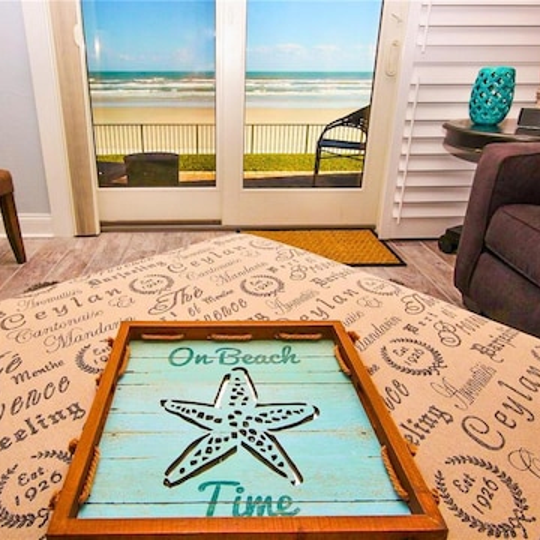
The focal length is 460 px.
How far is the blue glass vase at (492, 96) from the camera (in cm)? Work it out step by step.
Edges: (492, 66), (492, 127)
True span ≈ 25.3 cm
Span in pixels = 127 − 66 = 61 px
Distance = focal length × true span ÷ span in pixels = 460 × 25.3 ÷ 61 = 190.8 cm
